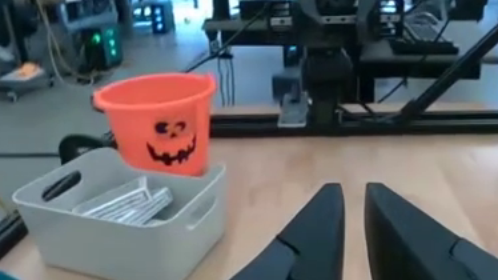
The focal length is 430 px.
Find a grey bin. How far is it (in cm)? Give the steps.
Pixel: (144, 256)
Edges: (13, 200), (222, 233)
Apparent size = sqrt((222 - 13)^2 + (233 - 200)^2) = 212 px
Real size ≈ 21.5 cm
Depth = focal length * real size / apparent size = 430 * 21.5 / 212 = 43.6 cm
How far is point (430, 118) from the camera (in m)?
0.806
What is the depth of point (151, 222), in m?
0.519
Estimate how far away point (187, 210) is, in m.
0.413
